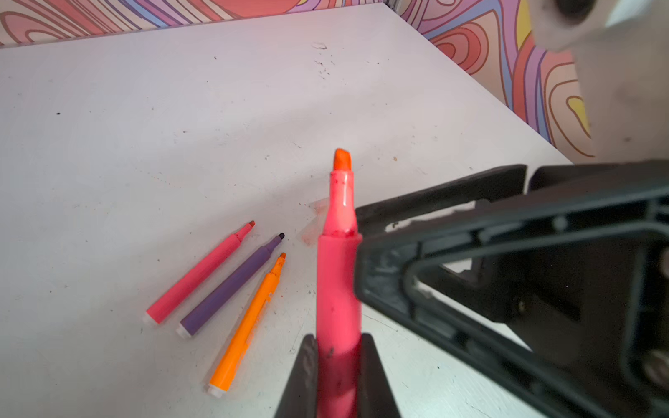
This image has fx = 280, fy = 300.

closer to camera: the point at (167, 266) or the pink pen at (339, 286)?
the pink pen at (339, 286)
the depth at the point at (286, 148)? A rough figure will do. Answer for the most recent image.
0.38 meters
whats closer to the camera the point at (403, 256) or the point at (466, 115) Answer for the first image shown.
the point at (403, 256)
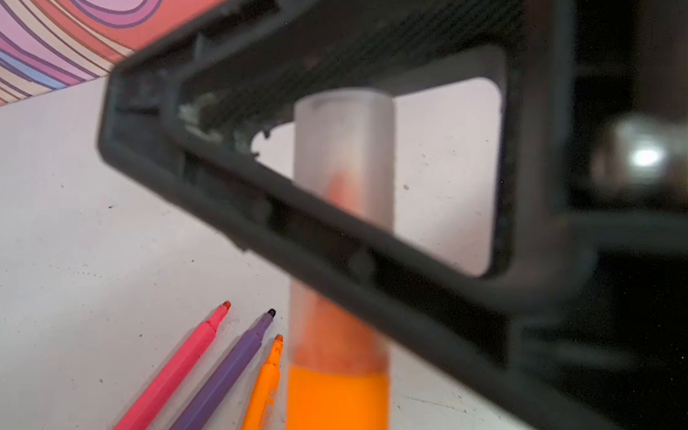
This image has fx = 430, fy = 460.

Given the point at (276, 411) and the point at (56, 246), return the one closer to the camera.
the point at (276, 411)
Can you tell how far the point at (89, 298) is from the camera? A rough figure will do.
0.31 meters
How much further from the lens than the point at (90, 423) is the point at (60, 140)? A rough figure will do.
0.18 meters
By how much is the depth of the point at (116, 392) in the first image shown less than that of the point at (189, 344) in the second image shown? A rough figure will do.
0.07 meters
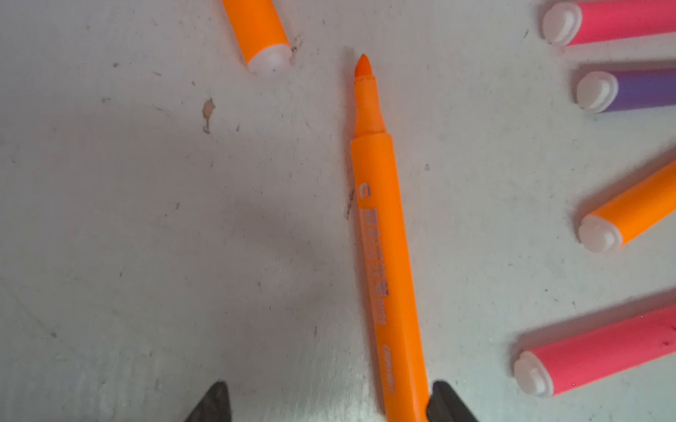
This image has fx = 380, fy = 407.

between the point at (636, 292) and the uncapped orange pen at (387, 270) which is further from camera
the point at (636, 292)
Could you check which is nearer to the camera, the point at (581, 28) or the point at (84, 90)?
the point at (84, 90)
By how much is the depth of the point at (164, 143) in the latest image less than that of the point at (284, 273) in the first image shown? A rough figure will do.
0.17 meters
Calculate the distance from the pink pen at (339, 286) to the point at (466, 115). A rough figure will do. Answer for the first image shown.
0.51 meters
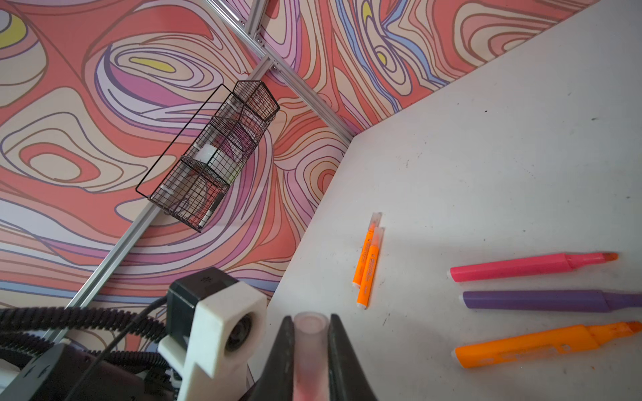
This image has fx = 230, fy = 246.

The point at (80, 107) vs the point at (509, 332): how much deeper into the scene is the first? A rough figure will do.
0.33 meters
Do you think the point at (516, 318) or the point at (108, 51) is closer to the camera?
the point at (516, 318)
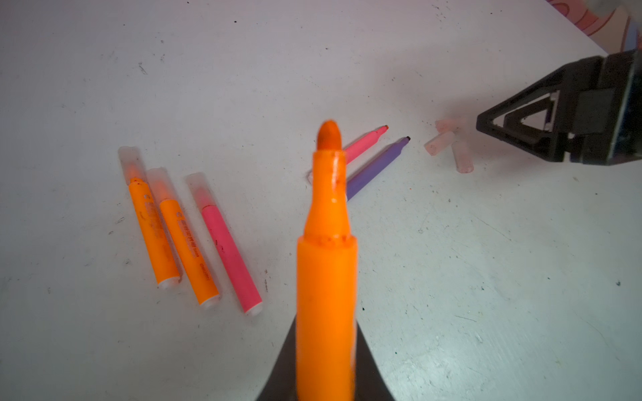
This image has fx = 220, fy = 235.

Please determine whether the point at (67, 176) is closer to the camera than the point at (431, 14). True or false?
true
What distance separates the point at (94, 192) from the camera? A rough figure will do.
0.21 meters
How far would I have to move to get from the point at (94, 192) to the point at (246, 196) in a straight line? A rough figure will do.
0.14 meters
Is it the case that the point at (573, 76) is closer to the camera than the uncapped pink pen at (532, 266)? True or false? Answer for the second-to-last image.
false
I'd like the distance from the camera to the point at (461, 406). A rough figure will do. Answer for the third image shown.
0.09 meters
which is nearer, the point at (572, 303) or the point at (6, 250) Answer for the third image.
the point at (6, 250)
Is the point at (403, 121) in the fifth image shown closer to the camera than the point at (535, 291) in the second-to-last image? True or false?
false
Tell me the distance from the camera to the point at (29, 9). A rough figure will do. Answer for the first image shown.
0.37 meters
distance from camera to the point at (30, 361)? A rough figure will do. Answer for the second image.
0.28 meters
